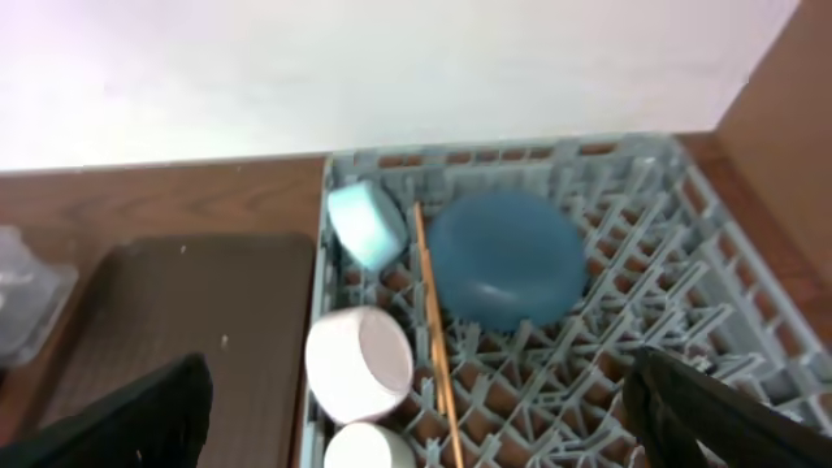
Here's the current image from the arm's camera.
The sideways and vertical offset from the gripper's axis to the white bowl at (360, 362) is 0.048 m to the left and 0.195 m down.
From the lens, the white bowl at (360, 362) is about 0.383 m away.
